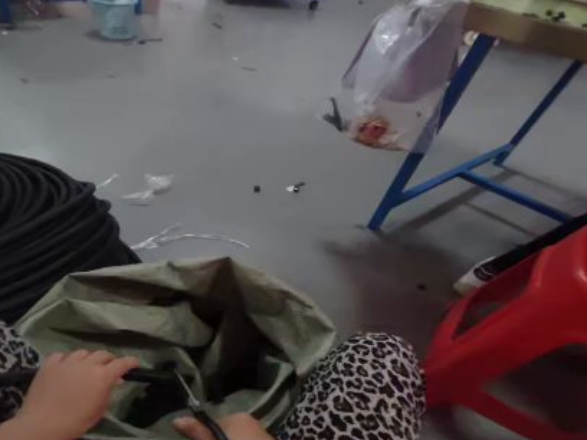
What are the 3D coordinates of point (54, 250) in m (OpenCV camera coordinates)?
(-0.431, 0.075, 0.780)

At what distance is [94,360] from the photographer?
427 mm

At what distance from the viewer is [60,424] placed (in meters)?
0.35

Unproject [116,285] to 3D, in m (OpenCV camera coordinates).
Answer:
(-0.318, 0.156, 0.783)

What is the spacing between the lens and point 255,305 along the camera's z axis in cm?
81.0

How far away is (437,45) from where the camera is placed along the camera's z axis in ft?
3.12

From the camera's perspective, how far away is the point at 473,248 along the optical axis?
1.45 metres

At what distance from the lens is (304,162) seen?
177.6 centimetres

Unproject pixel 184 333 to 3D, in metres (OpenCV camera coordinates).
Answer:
(-0.200, 0.276, 0.800)

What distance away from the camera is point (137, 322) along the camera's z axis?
0.71 metres

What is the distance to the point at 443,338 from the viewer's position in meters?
0.97

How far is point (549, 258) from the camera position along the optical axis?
0.79m
